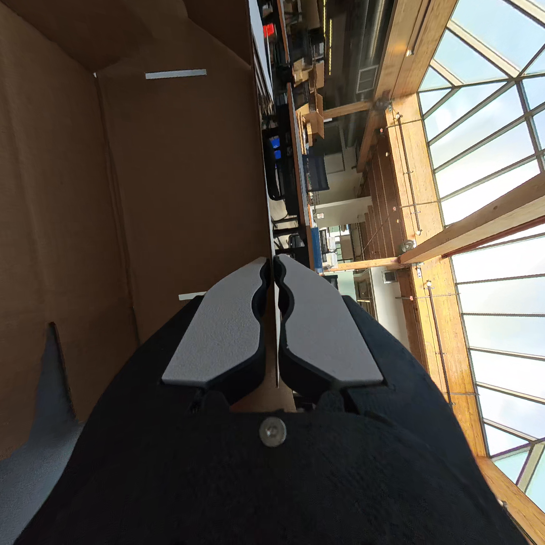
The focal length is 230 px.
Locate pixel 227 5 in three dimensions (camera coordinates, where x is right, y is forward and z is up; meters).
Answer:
(-0.023, 0.119, 0.139)

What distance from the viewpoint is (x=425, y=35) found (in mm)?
4916

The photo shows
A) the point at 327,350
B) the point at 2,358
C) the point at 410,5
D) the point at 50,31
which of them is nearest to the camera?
the point at 327,350

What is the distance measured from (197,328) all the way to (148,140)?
133 mm

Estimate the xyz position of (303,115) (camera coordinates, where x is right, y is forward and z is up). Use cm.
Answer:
(59.6, 446.5, 307.3)

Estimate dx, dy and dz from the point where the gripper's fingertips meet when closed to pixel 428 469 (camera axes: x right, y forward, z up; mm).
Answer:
(30, -100, -46)

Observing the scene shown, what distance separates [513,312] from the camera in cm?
477.1

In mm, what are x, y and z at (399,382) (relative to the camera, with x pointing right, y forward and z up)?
(35, 64, -31)

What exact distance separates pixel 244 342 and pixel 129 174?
0.142m

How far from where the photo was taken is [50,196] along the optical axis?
11.7cm

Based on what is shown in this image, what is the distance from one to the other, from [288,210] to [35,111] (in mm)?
1745

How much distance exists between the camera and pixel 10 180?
0.101m

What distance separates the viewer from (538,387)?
447.0 cm

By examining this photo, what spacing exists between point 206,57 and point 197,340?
0.528 feet

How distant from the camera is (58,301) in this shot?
0.115 meters

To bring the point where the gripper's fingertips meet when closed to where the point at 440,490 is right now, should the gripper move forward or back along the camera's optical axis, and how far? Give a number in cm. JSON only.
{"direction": "back", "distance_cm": 10.3}

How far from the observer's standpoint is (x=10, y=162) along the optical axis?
0.102 m

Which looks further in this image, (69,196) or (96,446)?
(69,196)

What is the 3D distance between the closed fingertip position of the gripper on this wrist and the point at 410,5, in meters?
7.200

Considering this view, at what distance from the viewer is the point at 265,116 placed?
3.653 m

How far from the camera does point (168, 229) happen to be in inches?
5.95

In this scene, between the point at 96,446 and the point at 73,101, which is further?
the point at 73,101

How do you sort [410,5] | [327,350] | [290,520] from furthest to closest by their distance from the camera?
1. [410,5]
2. [327,350]
3. [290,520]

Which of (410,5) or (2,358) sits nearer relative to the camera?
(2,358)

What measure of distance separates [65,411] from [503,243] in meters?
7.043

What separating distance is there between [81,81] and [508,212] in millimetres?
3605

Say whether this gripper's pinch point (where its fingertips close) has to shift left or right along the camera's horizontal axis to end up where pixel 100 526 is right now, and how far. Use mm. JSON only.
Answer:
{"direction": "left", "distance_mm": 29}
